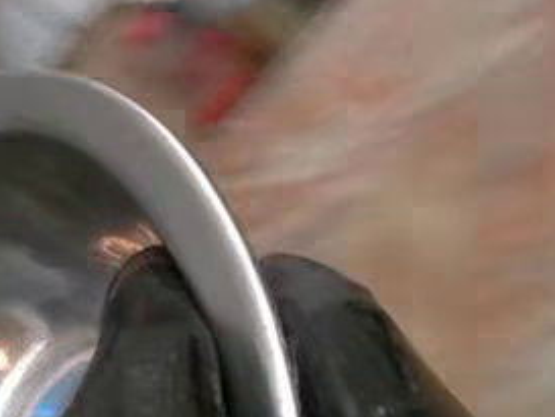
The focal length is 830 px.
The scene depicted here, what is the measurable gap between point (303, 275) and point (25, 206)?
0.197 ft

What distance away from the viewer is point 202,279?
79mm

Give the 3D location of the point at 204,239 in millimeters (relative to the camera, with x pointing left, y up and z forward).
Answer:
(8, -3, 82)

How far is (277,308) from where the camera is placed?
7.8 centimetres

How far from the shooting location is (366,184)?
1.524ft

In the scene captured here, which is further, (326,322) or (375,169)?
(375,169)

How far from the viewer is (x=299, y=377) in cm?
7.1

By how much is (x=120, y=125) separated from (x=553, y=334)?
21.8cm

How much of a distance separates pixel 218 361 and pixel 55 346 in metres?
0.080

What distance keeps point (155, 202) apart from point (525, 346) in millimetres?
225

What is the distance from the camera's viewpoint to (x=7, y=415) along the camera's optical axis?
0.145 metres

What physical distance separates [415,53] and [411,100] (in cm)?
5.2

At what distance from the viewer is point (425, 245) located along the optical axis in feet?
1.233

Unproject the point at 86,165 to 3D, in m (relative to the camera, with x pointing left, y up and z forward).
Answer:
(0.025, 0.006, 0.103)

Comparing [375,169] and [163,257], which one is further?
[375,169]

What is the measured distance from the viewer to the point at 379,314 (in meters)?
0.078

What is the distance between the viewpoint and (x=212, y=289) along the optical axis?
7.8 centimetres

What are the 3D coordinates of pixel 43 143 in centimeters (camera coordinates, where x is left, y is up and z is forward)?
(3.2, 0.9, 10.7)

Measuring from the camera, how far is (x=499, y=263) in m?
0.326

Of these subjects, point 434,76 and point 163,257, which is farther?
point 434,76
